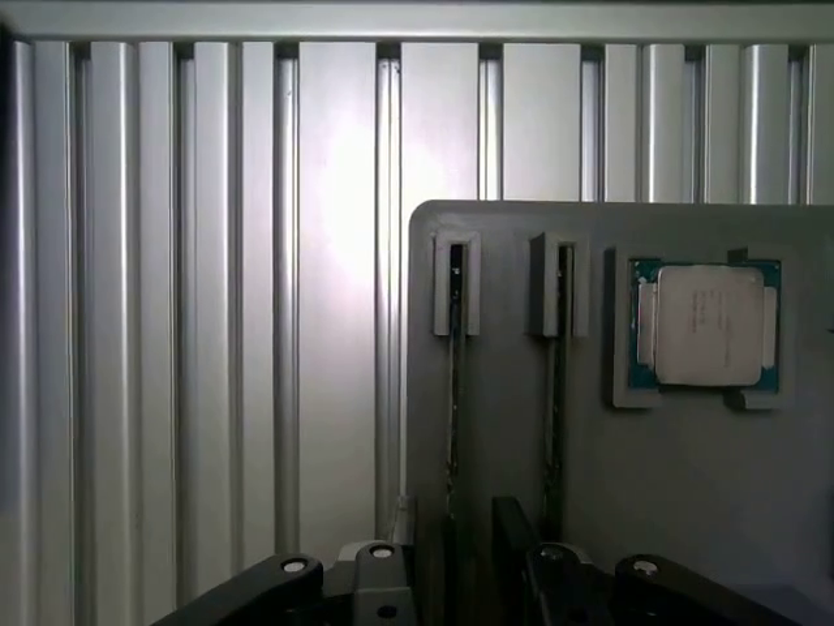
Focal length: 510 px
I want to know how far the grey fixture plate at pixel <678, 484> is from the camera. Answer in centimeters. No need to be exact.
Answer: 19 centimeters.
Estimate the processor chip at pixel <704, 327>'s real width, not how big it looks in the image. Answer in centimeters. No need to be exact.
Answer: 4 centimeters.
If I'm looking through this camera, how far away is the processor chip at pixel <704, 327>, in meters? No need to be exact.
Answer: 0.18 meters.
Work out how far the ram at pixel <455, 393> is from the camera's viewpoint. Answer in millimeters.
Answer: 191 millimeters.
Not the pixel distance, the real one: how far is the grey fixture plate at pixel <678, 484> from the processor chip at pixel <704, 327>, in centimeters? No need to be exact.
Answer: 6 centimeters.
